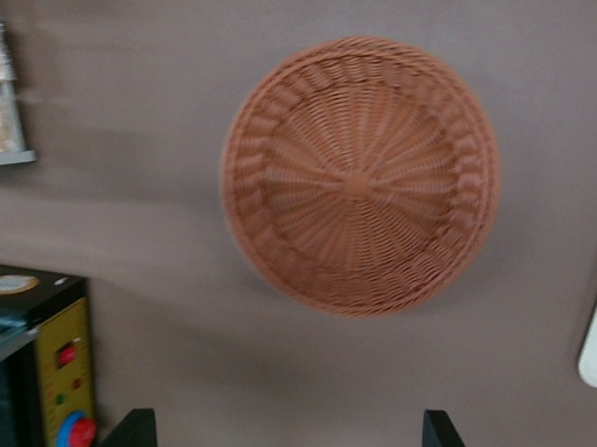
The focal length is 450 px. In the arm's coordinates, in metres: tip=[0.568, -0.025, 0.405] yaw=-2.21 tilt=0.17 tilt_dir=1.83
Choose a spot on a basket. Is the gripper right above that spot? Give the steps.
Basket: at (359, 174)
Going straight down, the gripper lands at: (350, 218)
Gap right in the image ≈ 0.010 m
Gap up in the image ≈ 0.051 m
Image right, in the arm's axes = (cos(yaw), sin(yaw)) = (cos(-2.21), sin(-2.21)) = (-0.597, -0.803)
Image up, in the arm's axes = (-sin(yaw), cos(yaw)) = (0.803, -0.597)
Move = gap right × image right + gap up × image up = 0.010 × (-0.597, -0.803) + 0.051 × (0.803, -0.597) = (0.035, -0.038) m
Goal = tip + move = (0.568, -0.025) + (0.035, -0.038) = (0.603, -0.063) m
Length of the move = √(0.035² + (-0.038)²) = 0.052 m
Lined up (within 0.02 m)? 0.052 ≥ 0.02, so no
